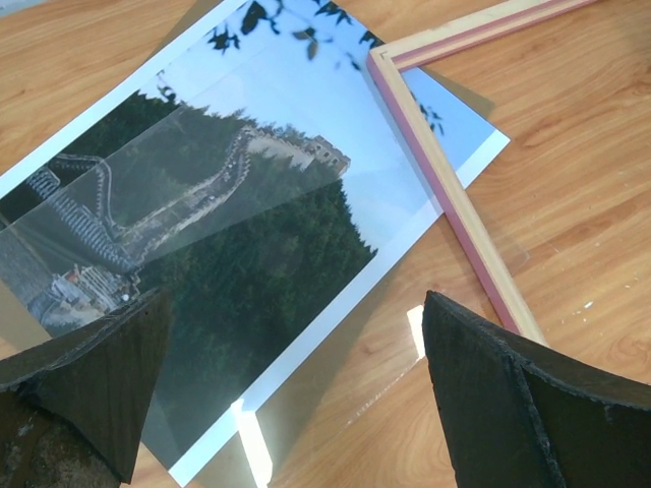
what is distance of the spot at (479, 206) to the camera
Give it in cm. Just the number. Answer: 39.0
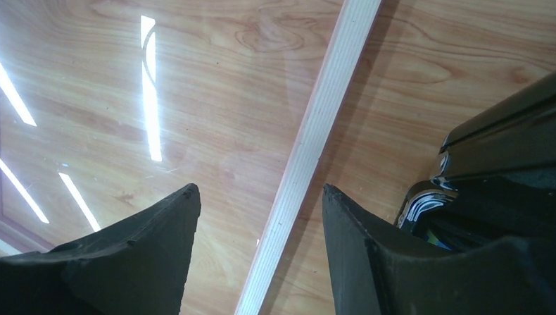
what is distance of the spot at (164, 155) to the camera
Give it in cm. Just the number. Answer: 24.0
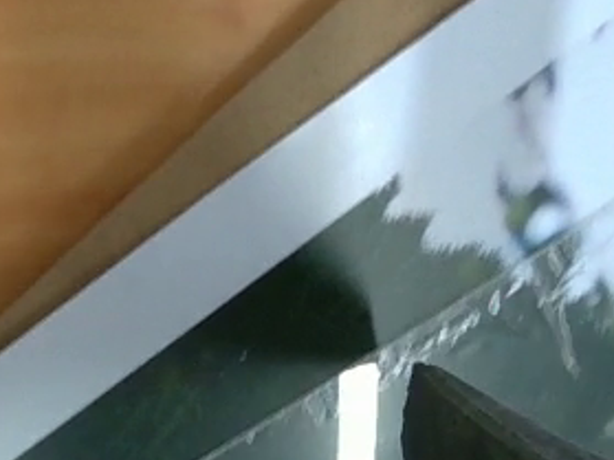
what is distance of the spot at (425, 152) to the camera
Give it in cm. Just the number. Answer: 15.3
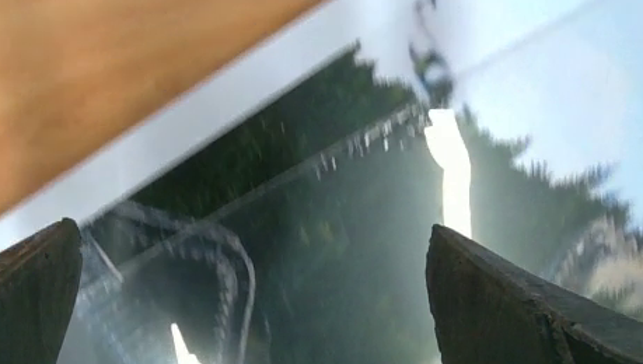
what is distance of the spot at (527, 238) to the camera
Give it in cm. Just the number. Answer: 22.5
